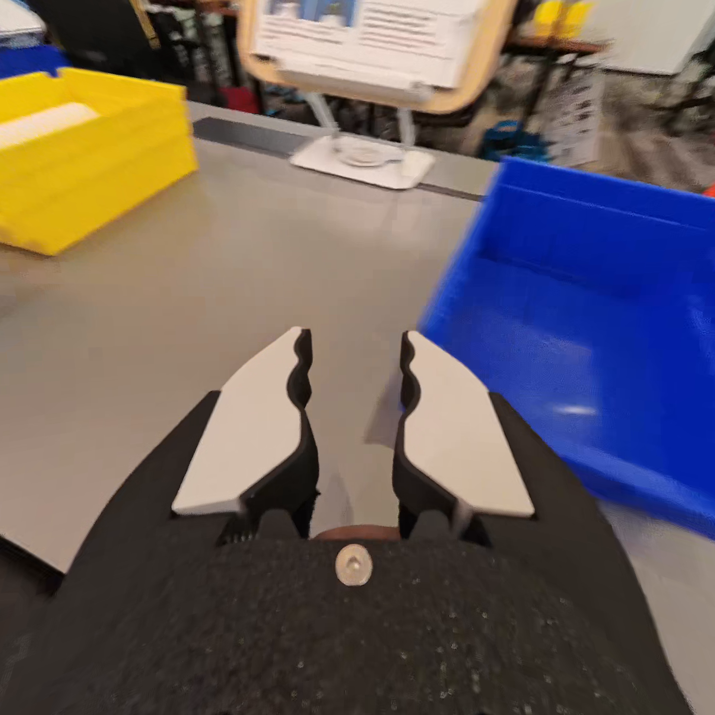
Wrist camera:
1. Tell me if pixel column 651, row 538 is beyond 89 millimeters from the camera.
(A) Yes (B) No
A
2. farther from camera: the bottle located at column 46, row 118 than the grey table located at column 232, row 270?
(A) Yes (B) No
A
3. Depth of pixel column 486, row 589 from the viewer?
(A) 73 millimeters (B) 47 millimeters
B
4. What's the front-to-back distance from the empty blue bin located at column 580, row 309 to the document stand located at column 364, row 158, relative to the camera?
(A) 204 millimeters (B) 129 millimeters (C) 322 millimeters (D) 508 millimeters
A
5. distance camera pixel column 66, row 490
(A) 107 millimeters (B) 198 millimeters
B
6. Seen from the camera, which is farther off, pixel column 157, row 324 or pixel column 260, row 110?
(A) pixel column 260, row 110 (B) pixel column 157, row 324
A
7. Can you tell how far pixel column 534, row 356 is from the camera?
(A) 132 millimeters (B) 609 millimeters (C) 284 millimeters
C
